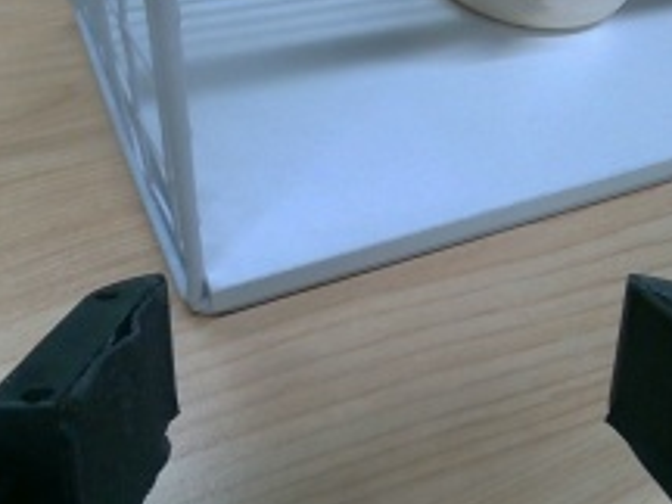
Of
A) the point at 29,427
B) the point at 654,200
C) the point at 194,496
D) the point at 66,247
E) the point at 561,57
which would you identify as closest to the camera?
the point at 29,427

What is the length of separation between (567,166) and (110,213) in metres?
0.15

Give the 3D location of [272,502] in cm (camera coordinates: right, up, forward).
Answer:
(-1.5, -5.9, 15.6)

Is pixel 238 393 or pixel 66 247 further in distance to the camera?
pixel 66 247

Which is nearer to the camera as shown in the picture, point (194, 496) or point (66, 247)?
point (194, 496)

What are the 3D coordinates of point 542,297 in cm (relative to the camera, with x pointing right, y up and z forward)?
(6.2, -1.4, 20.4)

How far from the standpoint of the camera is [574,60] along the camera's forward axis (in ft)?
0.85

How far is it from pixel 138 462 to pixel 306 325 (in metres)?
0.11

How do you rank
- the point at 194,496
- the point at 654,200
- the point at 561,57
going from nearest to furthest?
the point at 194,496 < the point at 654,200 < the point at 561,57

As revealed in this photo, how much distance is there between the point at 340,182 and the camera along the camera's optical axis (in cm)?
20.8

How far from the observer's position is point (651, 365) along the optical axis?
92 millimetres

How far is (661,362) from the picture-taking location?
9.0cm

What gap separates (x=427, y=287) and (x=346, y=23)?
0.12 m

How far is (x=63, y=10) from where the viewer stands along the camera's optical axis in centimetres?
27.6

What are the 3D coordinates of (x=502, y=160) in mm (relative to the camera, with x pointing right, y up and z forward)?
(53, 29, 220)

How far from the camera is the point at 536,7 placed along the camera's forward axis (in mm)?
256

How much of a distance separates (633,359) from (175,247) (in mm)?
129

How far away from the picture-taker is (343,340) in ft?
0.61

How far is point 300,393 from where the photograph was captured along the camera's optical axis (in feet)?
0.57

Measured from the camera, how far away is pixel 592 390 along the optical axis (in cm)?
18.4

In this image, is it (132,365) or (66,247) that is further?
(66,247)

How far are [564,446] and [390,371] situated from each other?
0.05 m
